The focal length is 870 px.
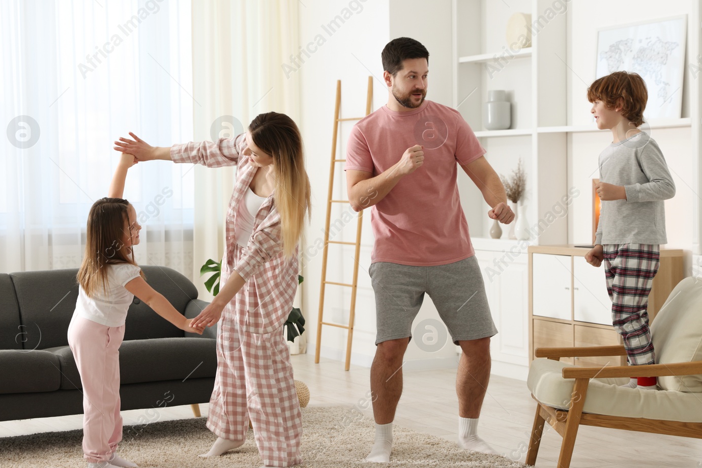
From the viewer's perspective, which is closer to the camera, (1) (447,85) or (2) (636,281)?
(2) (636,281)

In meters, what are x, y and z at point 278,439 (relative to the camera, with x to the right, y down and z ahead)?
(-0.27, 0.76, 3.19)

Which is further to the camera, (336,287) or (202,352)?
(336,287)

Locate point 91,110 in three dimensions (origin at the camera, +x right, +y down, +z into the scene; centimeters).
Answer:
(-176, -84, 582)

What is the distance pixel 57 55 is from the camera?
5.70 m

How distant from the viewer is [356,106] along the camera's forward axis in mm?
5902

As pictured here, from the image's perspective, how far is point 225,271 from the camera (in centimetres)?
326

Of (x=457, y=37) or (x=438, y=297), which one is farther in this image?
(x=457, y=37)

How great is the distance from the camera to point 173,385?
12.1 feet

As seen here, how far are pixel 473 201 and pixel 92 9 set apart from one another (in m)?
2.88

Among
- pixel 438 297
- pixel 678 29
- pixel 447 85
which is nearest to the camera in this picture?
pixel 438 297

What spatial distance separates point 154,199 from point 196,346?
255 centimetres

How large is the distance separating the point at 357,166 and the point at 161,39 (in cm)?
329

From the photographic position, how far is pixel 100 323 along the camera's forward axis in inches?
122

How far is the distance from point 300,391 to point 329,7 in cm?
306

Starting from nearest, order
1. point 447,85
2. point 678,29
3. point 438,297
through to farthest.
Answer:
point 438,297, point 678,29, point 447,85

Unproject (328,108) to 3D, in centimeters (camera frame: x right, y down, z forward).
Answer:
(-16, -90, 619)

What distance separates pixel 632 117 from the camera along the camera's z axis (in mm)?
3376

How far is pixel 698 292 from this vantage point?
3100 millimetres

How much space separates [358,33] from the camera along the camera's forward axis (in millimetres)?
5871

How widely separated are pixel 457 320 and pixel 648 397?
2.43 feet

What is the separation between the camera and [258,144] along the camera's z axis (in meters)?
3.04

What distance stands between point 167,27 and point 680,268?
12.3 feet
